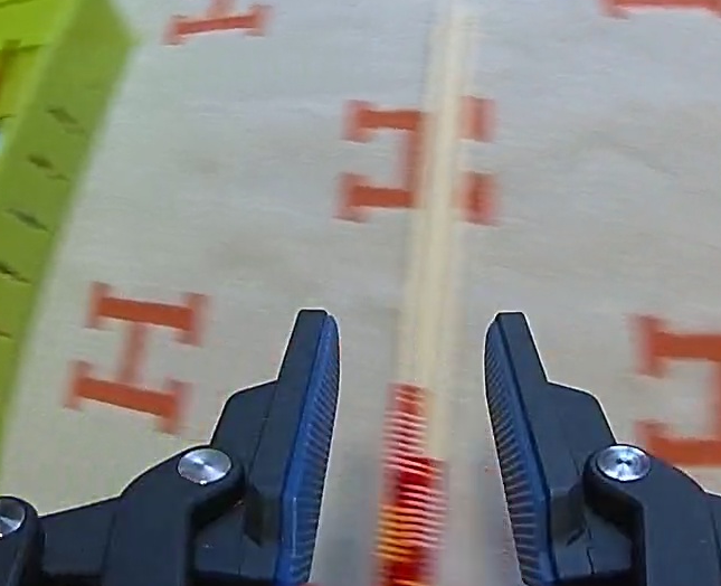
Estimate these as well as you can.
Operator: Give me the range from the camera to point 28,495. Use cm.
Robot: about 20.7 centimeters
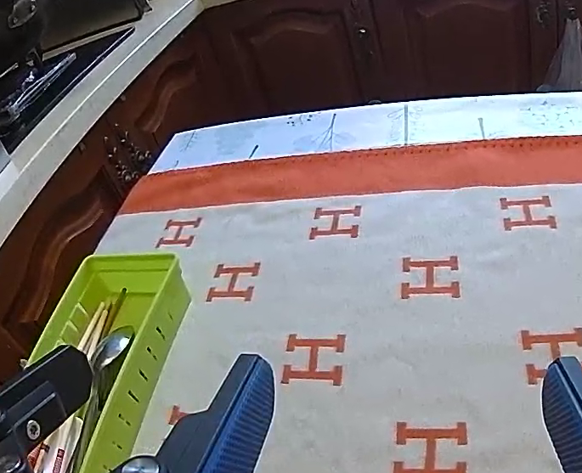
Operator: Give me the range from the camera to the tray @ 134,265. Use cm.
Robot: about 47.4 centimeters
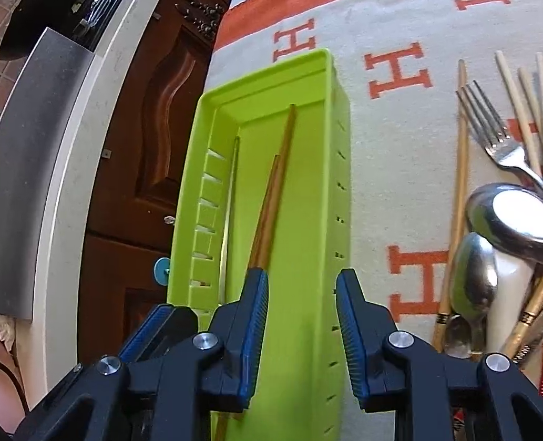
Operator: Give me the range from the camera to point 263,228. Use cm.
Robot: about 22.9 centimeters
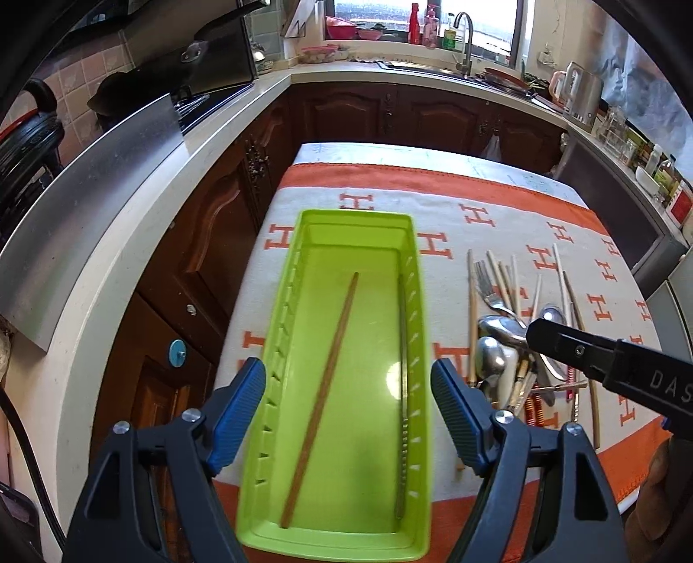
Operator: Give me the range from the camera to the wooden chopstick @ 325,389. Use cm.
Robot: about 20.6 centimeters
